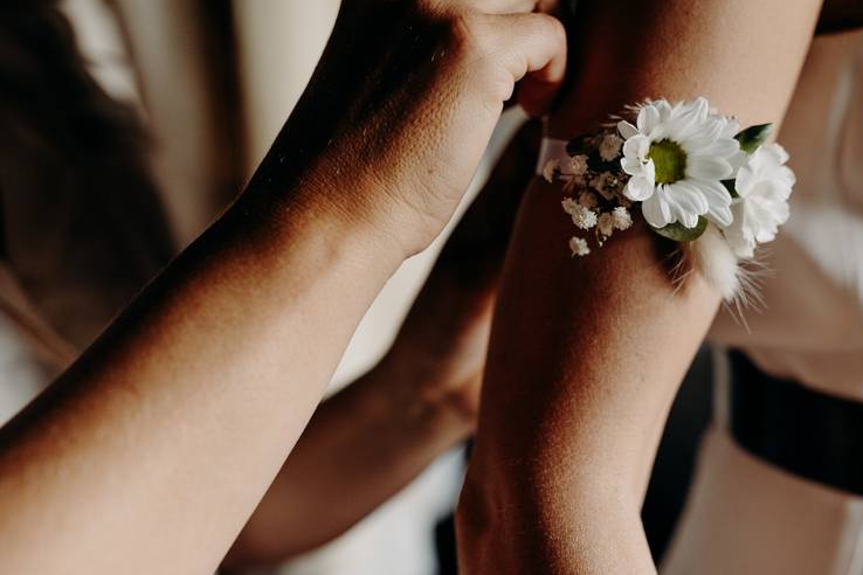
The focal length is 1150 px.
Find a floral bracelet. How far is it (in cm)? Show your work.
Location: (677, 186)
Edges: (542, 156), (787, 209)
Size in pixels = √((787 - 542)² + (209 - 156)²) = 251 px
Real size ≈ 10.0 cm
Depth = focal length × real size / size in pixels = 1150 × 10.0 / 251 = 45.8 cm
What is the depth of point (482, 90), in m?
0.45
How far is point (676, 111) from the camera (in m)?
0.45
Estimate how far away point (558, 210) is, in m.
0.47
